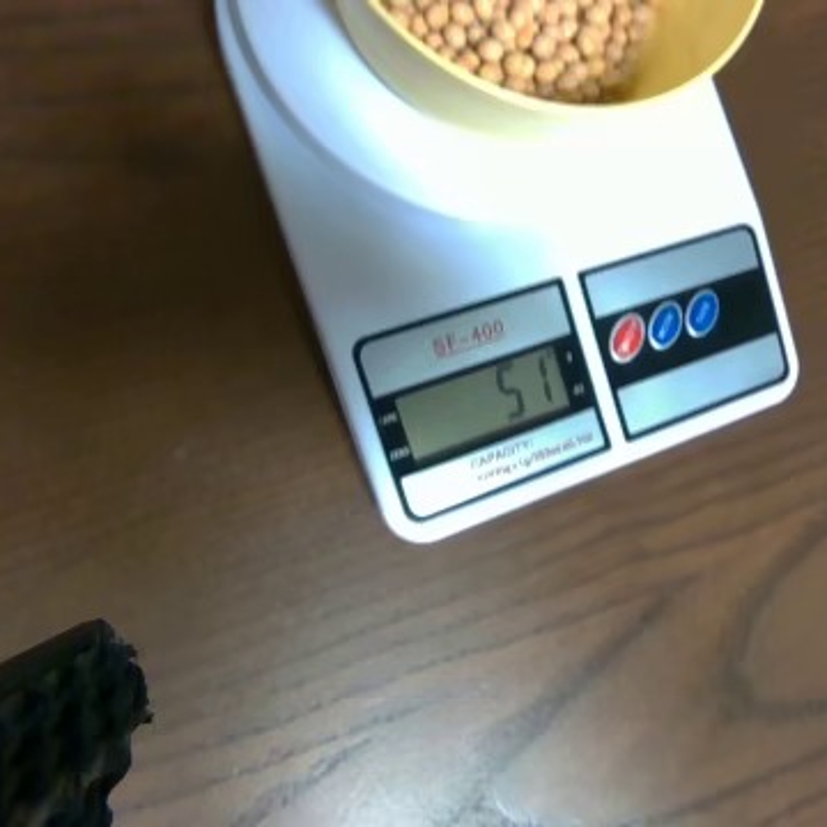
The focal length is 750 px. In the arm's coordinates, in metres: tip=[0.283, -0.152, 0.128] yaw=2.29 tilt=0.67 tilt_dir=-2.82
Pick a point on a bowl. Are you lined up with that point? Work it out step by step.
Bowl: pixel (554, 53)
Spot straight below the gripper: (366, 590)
Error right in the picture ~ 0.038 m
Error up in the picture ~ 0.147 m
Picture right, in the arm's axes = (cos(yaw), sin(yaw)) = (cos(2.29), sin(2.29)) = (-0.659, 0.752)
Picture up, in the arm's axes = (-sin(yaw), cos(yaw)) = (-0.752, -0.659)
Move = error right * picture right + error up * picture up = 0.038 * (-0.659, 0.752) + 0.147 * (-0.752, -0.659) = (-0.136, -0.068) m
Target = tip + move = (0.283, -0.152) + (-0.136, -0.068) = (0.147, -0.220) m
Length of the move = sqrt((-0.136)**2 + (-0.068)**2) = 0.152 m
Lined up (within 0.02 m)? 0.152 >= 0.02, so no
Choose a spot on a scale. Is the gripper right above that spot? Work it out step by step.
Scale: pixel (497, 345)
Spot straight below the gripper: (366, 590)
Error right in the picture ~ 0.033 m
Error up in the picture ~ 0.072 m
Picture right, in the arm's axes = (cos(yaw), sin(yaw)) = (cos(2.29), sin(2.29)) = (-0.659, 0.752)
Picture up, in the arm's axes = (-sin(yaw), cos(yaw)) = (-0.752, -0.659)
Move = error right * picture right + error up * picture up = 0.033 * (-0.659, 0.752) + 0.072 * (-0.752, -0.659) = (-0.076, -0.023) m
Target = tip + move = (0.283, -0.152) + (-0.076, -0.023) = (0.207, -0.175) m
Length of the move = sqrt((-0.076)**2 + (-0.023)**2) = 0.079 m
Lined up (within 0.02 m)? 0.079 >= 0.02, so no
